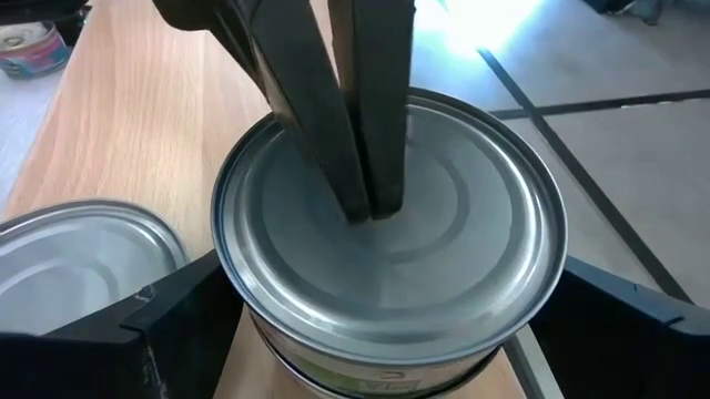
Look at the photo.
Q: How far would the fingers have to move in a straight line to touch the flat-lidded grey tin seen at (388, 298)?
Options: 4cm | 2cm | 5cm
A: 4cm
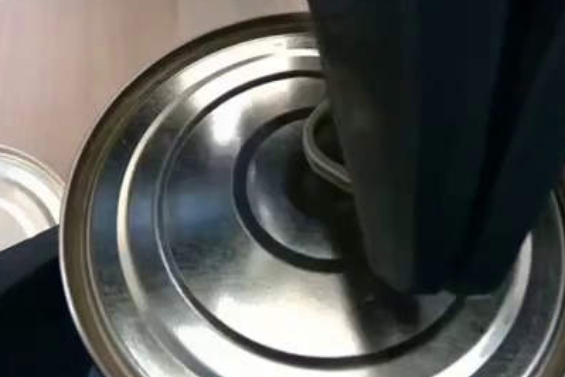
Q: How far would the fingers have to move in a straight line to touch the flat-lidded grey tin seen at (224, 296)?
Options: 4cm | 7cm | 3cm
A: 4cm
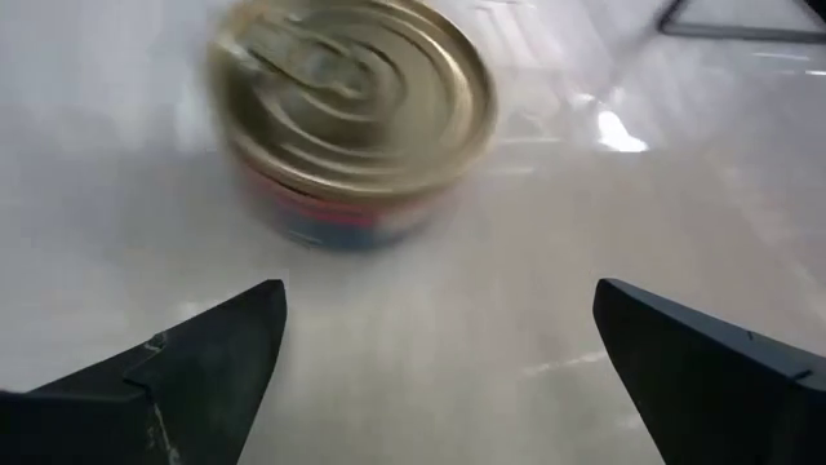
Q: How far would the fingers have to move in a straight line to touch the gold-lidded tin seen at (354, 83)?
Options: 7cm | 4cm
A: 7cm
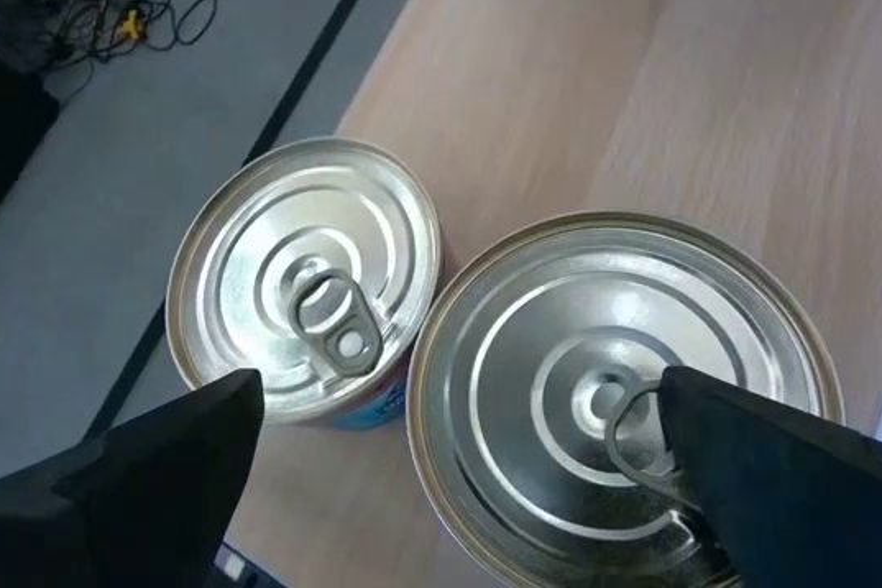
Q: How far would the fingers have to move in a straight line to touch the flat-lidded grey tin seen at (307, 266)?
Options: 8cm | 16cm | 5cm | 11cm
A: 5cm
